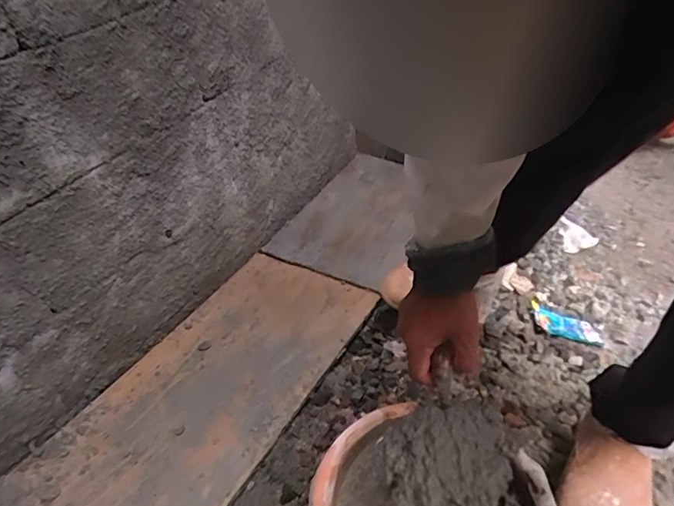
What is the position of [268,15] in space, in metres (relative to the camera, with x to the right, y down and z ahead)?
(-0.152, -0.517, 0.990)

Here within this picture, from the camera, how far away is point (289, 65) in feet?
3.60

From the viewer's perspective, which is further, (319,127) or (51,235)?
(319,127)

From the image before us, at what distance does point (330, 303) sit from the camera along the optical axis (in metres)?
1.07

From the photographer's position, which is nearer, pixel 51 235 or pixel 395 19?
pixel 51 235

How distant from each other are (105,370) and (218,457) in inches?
11.84

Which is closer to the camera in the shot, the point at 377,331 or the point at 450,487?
the point at 450,487

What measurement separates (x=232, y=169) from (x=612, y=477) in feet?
2.85

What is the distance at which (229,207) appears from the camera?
107.1 centimetres

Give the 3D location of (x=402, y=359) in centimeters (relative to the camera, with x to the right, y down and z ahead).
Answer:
(12.0, 19.7, 87.9)

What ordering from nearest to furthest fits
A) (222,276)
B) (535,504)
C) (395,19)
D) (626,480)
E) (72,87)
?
(535,504) < (626,480) < (72,87) < (222,276) < (395,19)

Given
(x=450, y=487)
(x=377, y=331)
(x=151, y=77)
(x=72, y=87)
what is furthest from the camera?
(x=377, y=331)

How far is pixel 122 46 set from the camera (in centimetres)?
73.3

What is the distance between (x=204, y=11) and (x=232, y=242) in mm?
507

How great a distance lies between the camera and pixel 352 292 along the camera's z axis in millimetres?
1089

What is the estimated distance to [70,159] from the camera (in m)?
0.71

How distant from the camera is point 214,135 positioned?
0.96 m

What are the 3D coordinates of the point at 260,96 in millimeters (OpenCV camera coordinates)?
(-179, -361, 1051)

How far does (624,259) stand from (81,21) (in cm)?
131.2

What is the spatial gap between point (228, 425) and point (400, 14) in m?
1.13

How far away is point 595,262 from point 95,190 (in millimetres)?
1180

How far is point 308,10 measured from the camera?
3.585ft

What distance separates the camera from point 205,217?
1.02 m
